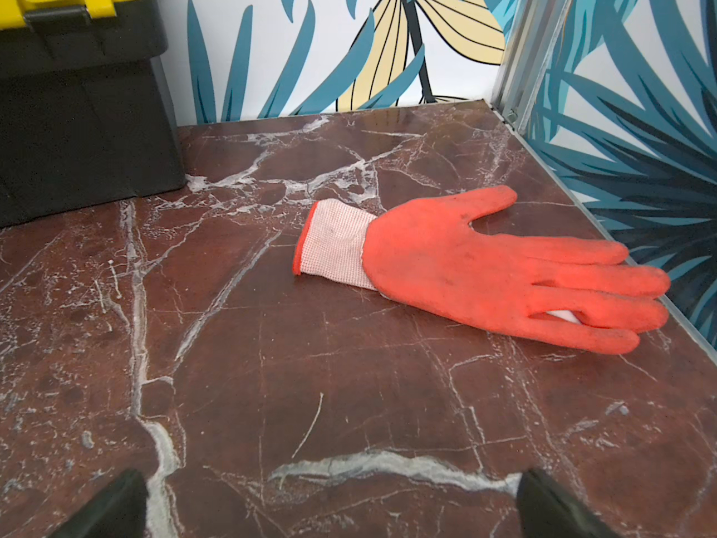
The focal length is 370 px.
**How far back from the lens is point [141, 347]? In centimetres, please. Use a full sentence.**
Measured from the camera, point [141, 347] is 21.3 cm away.

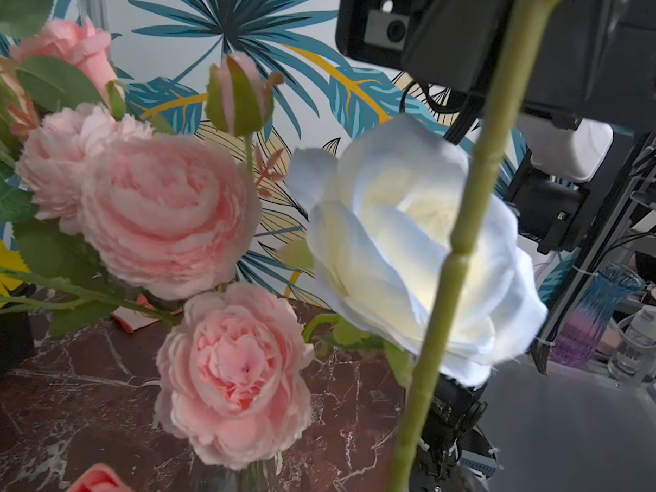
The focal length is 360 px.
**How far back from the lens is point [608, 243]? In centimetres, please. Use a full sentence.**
Measured from the camera, point [608, 243] is 65.5 cm away.

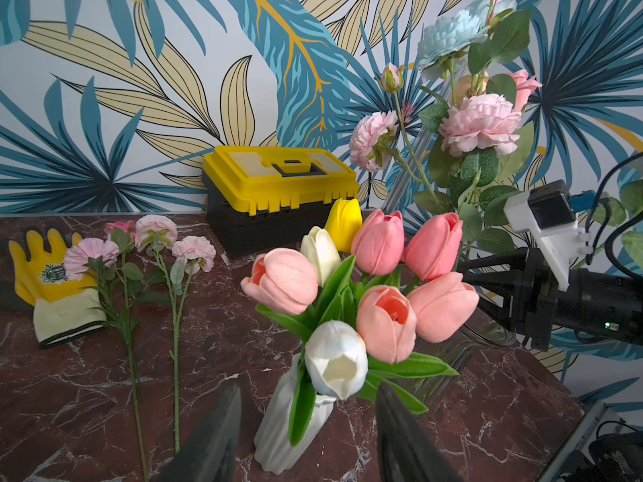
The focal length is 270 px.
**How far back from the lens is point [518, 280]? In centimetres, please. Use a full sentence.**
Measured from the camera, point [518, 280] is 29.1 cm away.

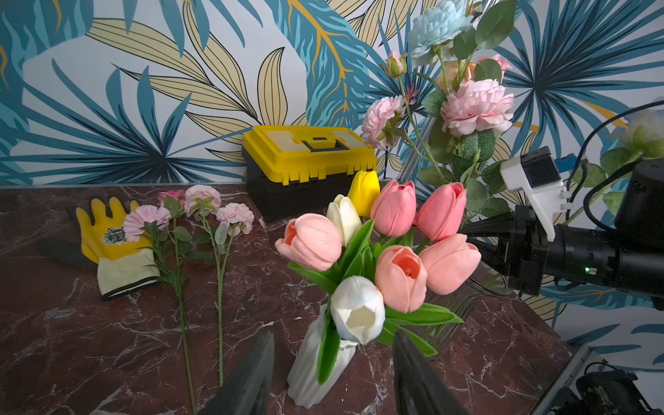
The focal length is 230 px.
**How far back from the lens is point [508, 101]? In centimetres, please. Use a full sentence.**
Measured from the camera, point [508, 101] is 27.2 cm away.

